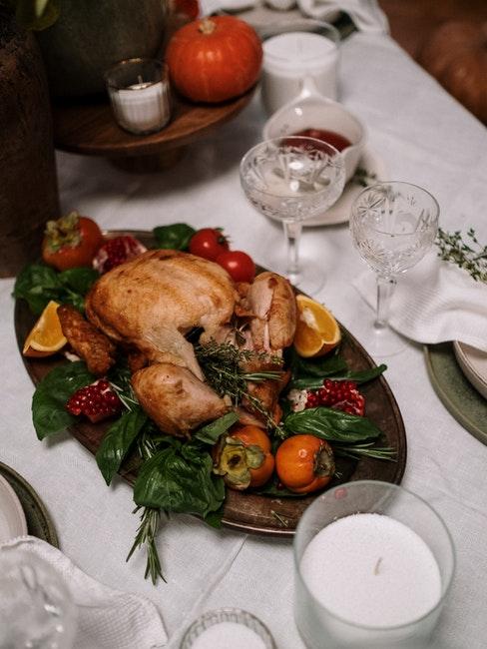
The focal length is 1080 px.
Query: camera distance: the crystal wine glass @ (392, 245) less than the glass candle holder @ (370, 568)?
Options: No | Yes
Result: No
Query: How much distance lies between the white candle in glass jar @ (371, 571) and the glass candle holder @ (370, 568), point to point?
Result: 0.3 cm
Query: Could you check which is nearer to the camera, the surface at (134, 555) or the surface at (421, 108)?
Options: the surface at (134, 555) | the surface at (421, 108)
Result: the surface at (134, 555)
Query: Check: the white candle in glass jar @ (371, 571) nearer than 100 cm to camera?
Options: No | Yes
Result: Yes
